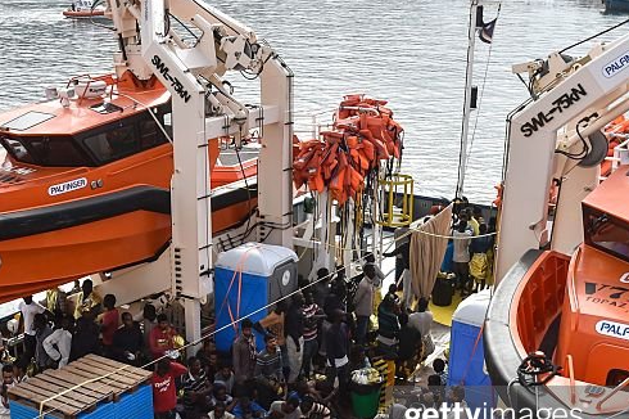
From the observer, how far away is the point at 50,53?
50.8 metres

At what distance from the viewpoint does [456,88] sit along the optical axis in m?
40.6

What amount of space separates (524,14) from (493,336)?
74033 millimetres

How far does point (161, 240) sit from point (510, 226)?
441 cm

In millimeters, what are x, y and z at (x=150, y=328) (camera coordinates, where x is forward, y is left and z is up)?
(10313, 1804, -1306)

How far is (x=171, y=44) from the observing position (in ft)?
38.8

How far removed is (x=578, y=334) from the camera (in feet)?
23.5

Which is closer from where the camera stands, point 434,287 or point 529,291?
point 529,291

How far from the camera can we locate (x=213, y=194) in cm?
1173

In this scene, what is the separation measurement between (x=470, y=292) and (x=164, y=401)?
513 cm

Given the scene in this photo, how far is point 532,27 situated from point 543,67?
5854 cm

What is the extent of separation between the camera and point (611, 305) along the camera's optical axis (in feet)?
23.9

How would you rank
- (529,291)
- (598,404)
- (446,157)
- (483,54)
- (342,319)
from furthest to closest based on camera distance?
1. (483,54)
2. (446,157)
3. (342,319)
4. (529,291)
5. (598,404)

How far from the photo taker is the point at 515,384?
22.3 feet

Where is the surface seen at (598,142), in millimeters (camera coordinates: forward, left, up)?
(9733, -2819, 656)

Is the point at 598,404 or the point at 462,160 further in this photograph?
the point at 462,160

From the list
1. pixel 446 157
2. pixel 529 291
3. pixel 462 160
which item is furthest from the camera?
pixel 446 157

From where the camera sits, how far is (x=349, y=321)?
10850 millimetres

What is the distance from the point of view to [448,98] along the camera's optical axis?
38.2 meters

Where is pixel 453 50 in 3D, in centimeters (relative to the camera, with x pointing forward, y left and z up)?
(5289, -748, 851)

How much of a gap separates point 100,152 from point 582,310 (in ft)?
20.5

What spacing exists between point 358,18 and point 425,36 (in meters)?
12.9

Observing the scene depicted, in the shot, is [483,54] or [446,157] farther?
[483,54]
